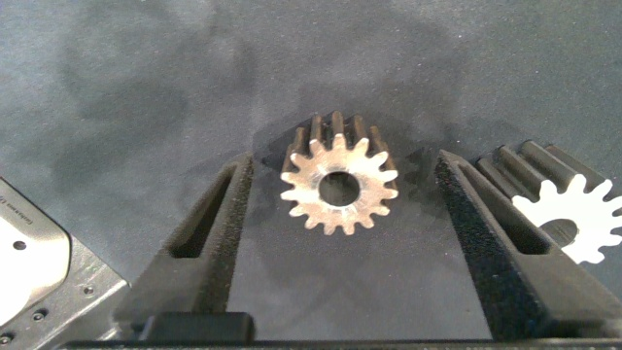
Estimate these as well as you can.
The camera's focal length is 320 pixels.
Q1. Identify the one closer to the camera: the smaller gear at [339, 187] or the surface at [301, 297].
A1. The smaller gear at [339, 187].

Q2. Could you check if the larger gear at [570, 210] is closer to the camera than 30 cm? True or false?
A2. True.

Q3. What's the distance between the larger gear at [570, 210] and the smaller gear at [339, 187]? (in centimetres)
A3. About 8.0 cm.

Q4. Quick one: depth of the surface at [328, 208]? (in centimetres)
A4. About 11.6 cm.

